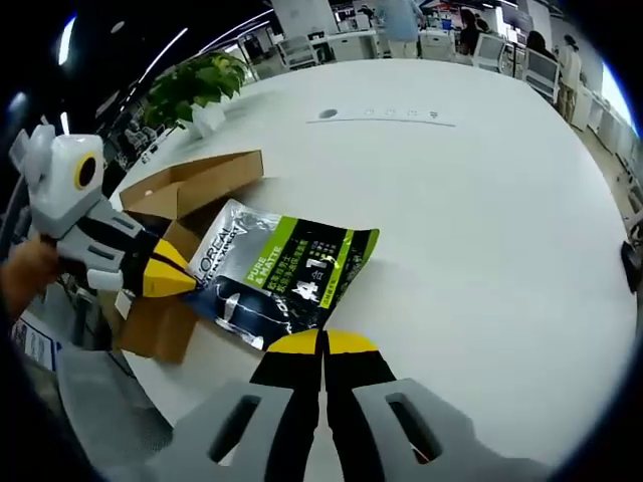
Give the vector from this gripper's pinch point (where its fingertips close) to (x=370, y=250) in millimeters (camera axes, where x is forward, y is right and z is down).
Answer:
(37, 26, -45)

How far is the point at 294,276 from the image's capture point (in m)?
0.163

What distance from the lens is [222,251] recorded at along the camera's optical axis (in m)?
0.178

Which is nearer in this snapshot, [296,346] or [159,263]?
[296,346]

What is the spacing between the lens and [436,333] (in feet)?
0.474

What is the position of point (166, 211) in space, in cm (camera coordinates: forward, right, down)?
(19.3, -17.8, -3.0)

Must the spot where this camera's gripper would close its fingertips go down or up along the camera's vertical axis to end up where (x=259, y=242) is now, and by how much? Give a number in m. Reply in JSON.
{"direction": "up", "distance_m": 0.051}

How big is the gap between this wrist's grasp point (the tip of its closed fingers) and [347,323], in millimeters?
50

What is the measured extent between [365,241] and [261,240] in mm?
91

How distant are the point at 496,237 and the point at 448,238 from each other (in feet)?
0.196

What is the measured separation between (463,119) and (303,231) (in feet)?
1.167

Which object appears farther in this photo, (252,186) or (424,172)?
(252,186)

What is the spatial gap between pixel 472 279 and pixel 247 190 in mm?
321

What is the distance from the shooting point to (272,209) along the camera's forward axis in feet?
0.894

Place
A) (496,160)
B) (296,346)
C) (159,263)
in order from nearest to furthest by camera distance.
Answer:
1. (296,346)
2. (159,263)
3. (496,160)

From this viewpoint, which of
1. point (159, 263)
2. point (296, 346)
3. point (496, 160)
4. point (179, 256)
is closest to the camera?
point (296, 346)

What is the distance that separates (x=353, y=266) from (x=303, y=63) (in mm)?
3341

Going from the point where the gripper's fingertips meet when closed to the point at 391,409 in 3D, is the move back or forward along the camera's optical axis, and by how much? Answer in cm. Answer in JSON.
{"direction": "back", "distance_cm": 8.3}

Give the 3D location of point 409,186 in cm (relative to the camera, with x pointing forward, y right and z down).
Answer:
(23.1, 10.3, -6.1)

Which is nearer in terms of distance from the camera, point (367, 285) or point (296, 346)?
point (296, 346)

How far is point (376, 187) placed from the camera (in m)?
0.244

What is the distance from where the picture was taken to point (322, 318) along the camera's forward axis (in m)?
0.143

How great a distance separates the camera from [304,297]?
0.152 m

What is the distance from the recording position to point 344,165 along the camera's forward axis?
0.282 m

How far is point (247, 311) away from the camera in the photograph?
148 mm

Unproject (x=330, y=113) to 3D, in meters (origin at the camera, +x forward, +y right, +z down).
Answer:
(0.385, 0.015, -0.256)

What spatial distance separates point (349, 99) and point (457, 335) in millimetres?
483
